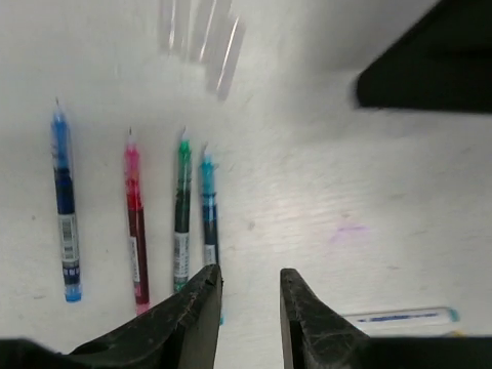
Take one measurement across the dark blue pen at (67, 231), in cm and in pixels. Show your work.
Physical size ≈ 12.1 cm
Edge pixels: (58, 103), (72, 302)
Size in pixels = √((72 - 58)² + (302 - 103)²) = 199 px
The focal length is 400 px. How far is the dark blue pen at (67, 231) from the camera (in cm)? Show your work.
Depth = focal length × physical size / size in pixels = 400 × 12.1 / 199 = 24.3 cm
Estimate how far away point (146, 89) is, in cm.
23.5
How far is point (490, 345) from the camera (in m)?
0.034
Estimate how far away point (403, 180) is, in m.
0.281
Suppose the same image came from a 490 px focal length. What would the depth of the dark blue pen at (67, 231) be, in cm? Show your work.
Depth = focal length × physical size / size in pixels = 490 × 12.1 / 199 = 29.8 cm
